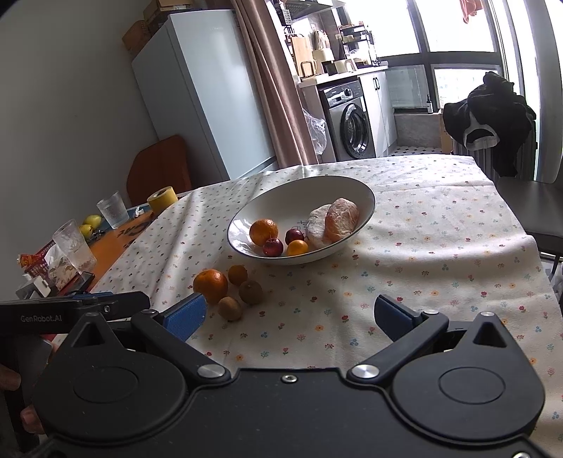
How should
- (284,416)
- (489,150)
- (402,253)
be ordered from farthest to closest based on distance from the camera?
(489,150), (402,253), (284,416)

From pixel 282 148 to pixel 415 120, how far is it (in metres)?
1.818

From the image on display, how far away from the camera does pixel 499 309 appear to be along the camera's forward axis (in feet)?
0.573

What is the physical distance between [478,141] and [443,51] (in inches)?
69.49

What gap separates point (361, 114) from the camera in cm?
191.3

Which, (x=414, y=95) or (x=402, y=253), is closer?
(x=402, y=253)

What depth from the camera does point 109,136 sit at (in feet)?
3.674

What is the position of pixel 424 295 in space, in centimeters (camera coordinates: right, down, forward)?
(13.2, 6.1, 22.6)

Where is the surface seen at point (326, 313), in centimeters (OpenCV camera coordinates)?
(3.7, 7.9, 24.7)

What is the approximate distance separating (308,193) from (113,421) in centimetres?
41.2

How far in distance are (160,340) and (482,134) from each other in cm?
124.5

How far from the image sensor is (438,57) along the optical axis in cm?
183.9

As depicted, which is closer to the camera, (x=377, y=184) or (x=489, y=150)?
(x=377, y=184)

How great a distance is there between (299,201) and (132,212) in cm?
62.4

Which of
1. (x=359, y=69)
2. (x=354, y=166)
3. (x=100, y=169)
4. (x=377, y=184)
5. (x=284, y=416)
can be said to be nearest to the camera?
(x=284, y=416)

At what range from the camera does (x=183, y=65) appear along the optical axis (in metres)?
0.888

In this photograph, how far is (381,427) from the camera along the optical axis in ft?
0.124

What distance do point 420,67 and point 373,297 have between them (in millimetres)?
2808

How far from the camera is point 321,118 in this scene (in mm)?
1505

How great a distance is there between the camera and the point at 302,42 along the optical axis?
1.433m

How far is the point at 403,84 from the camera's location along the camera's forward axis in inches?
90.04

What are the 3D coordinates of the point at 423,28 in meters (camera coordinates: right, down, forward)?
(1.314, -1.988, 1.724)

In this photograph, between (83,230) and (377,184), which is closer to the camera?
(377,184)
